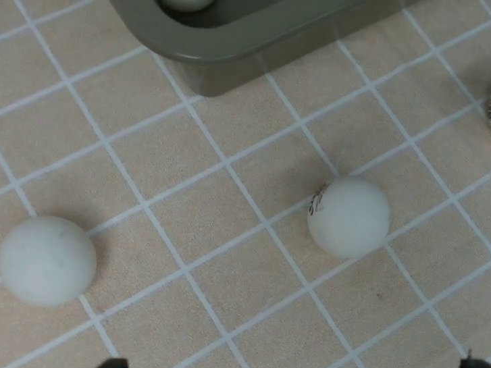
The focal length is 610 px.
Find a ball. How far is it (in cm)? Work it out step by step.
Position in the image: (46, 255)
Opposite edges: (47, 216), (47, 306)
Apparent size = 306 − 216 = 90 px
Real size ≈ 3.9 cm
Distance from the camera = focal length × real size / apparent size = 610 × 3.9 / 90 = 26.4 cm
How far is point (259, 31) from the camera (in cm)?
23.8
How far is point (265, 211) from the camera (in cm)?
31.2
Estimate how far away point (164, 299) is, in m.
0.292
